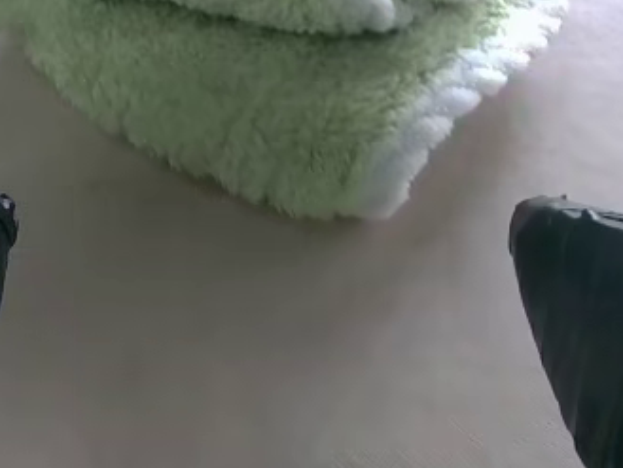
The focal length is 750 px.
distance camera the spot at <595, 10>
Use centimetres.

Its depth is about 21.0 centimetres.

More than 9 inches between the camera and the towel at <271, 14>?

no

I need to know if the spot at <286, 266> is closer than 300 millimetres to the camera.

yes

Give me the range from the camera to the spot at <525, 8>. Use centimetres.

About 16.2 centimetres from the camera.

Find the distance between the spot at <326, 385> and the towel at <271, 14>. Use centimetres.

My estimate is 6.9 centimetres.

